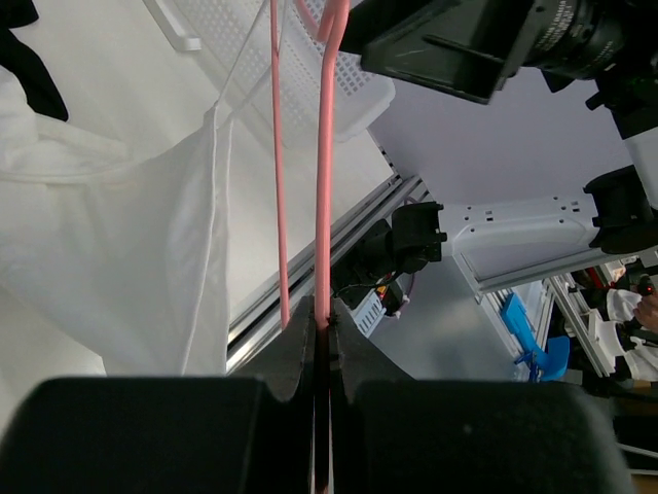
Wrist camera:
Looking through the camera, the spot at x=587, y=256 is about 76.4 cm away.
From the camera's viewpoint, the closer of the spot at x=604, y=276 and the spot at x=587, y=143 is the spot at x=587, y=143.
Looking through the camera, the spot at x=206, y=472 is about 2.9 cm away.
